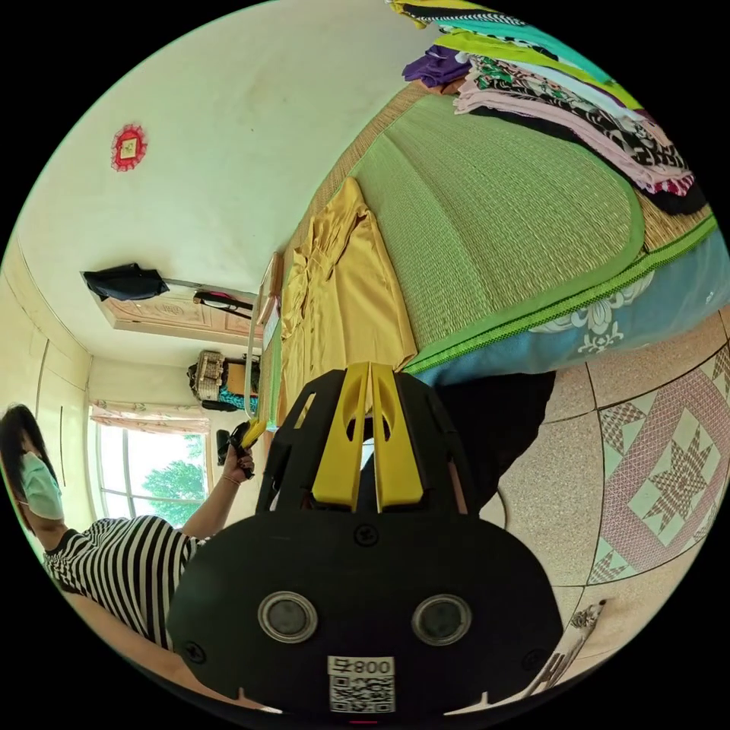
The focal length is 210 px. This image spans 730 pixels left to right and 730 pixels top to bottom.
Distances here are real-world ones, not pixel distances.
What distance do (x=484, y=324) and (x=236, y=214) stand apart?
1.61 meters

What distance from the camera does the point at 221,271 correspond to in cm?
149.3

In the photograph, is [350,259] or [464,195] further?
[350,259]

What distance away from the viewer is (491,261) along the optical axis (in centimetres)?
23.4

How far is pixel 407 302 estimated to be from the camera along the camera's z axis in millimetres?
364

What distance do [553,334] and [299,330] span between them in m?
0.87

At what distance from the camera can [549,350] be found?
0.688 ft

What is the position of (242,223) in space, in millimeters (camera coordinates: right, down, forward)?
(-867, -1014, 1110)

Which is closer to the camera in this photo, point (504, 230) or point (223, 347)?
point (504, 230)

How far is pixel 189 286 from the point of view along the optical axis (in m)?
1.52

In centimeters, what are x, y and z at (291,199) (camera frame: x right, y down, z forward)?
(-48.2, -107.9, 104.2)

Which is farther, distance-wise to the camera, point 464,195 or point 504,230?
point 464,195

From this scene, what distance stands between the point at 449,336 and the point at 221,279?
2119 mm

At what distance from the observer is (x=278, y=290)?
1336 mm

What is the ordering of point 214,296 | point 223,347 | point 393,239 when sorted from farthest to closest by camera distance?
1. point 223,347
2. point 214,296
3. point 393,239

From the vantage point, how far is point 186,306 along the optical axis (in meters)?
1.84

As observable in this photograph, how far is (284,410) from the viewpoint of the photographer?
2.825ft

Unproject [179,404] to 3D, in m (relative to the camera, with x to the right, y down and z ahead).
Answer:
(-3.556, 0.637, 3.045)

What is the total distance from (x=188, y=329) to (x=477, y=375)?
3.45 metres

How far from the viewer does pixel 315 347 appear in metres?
0.71

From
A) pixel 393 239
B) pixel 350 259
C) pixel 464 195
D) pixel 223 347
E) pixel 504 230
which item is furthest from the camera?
pixel 223 347

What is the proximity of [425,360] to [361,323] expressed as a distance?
20.9 centimetres

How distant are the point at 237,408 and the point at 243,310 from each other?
236.1 cm
